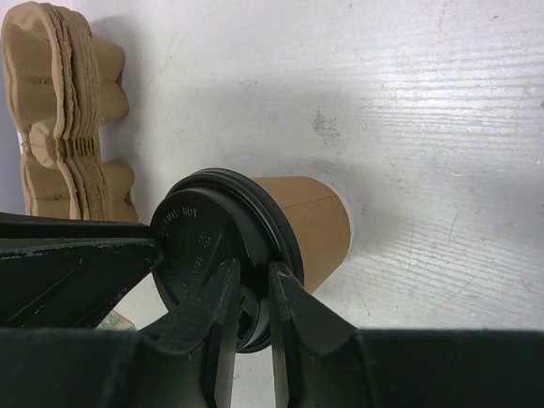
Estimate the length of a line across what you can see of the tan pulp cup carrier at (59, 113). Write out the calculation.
Actual span ≈ 10.1 cm
Edges: (12, 117), (128, 108)
Apparent span = √((128 − 12)² + (117 − 108)²) = 116 px
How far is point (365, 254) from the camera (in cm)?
22.6
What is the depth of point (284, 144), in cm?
24.4
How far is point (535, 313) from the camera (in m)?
0.177
